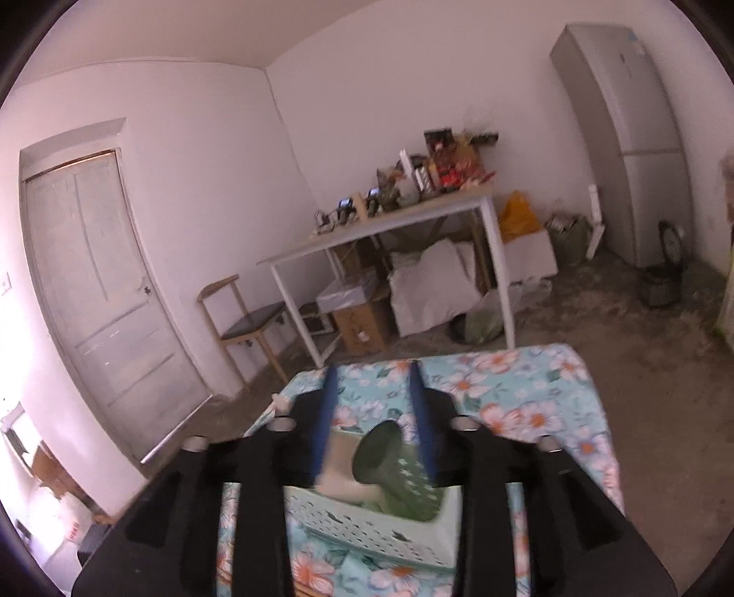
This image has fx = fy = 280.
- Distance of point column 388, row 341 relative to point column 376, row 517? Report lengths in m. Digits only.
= 1.5
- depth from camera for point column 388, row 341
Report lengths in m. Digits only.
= 1.7
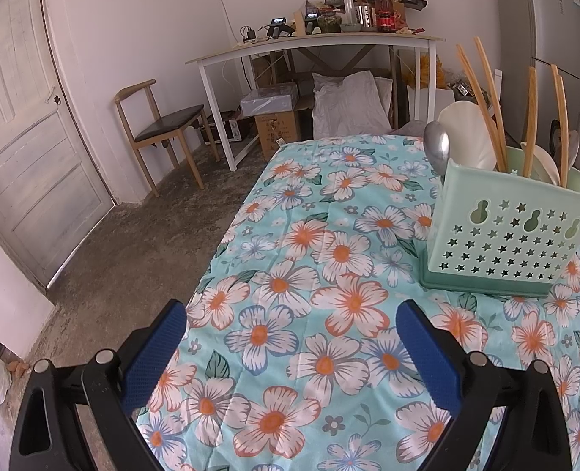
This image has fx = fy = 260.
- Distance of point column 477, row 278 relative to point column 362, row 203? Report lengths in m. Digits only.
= 0.2
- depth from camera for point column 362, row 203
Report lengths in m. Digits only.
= 0.3
